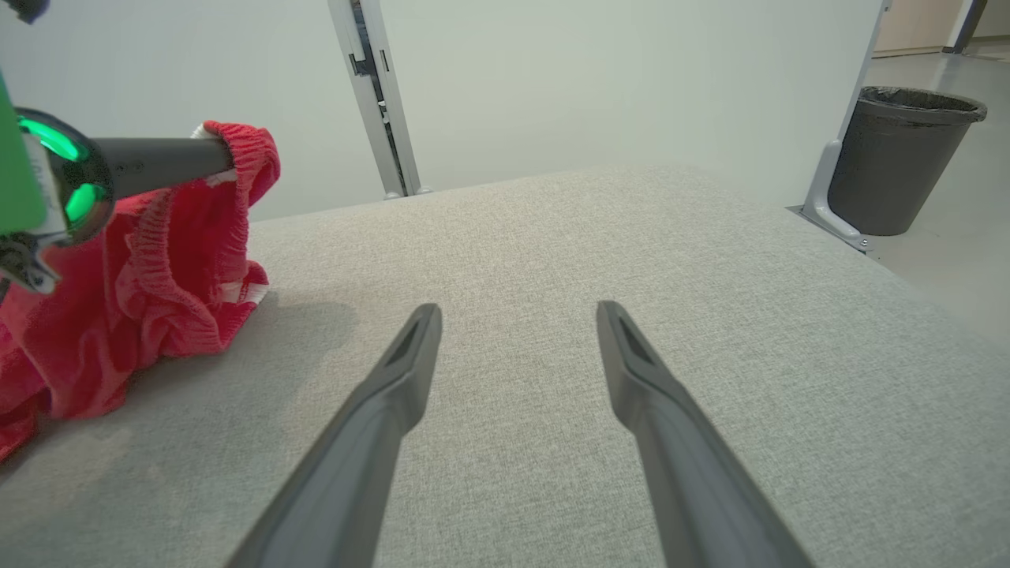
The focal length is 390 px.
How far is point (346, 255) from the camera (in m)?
0.354
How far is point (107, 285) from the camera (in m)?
0.210
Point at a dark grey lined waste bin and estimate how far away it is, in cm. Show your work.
Pixel: (907, 166)
Edge pixels: (875, 235), (927, 91)
Size in the image = √((927 − 875)² + (235 − 91)²) = 153 px
Real size ≈ 34.4 cm
Distance = focal length × real size ÷ size in the image = 390 × 34.4 ÷ 153 = 87.7 cm
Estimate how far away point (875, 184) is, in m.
0.880
